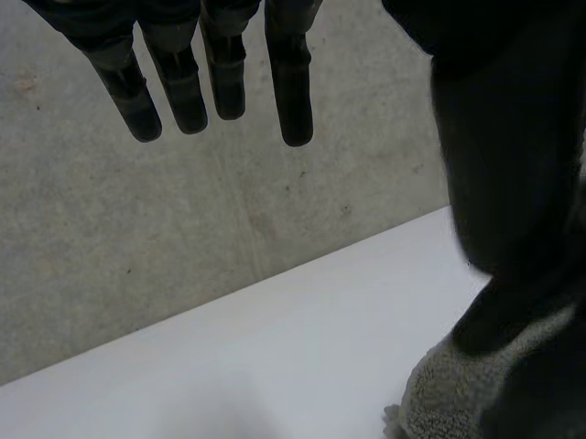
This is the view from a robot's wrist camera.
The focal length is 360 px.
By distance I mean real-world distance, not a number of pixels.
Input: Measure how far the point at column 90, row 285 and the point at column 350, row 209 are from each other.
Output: My estimate is 493 millimetres.
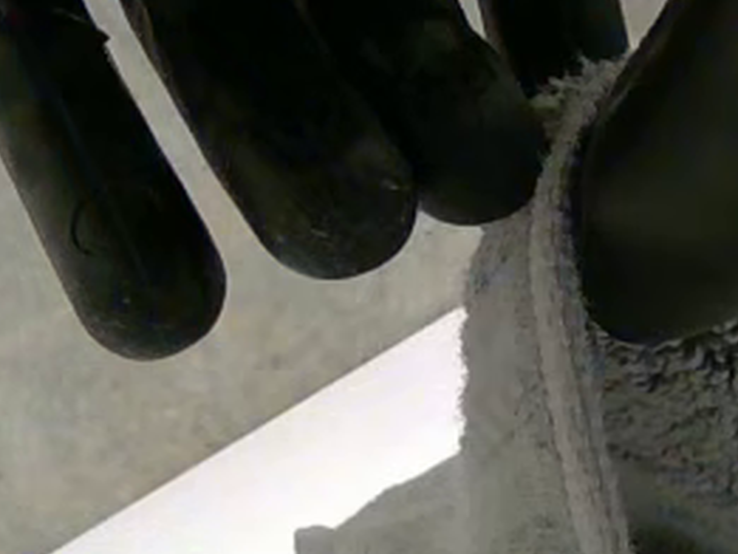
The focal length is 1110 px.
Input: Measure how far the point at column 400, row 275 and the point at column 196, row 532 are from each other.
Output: My estimate is 204 millimetres.
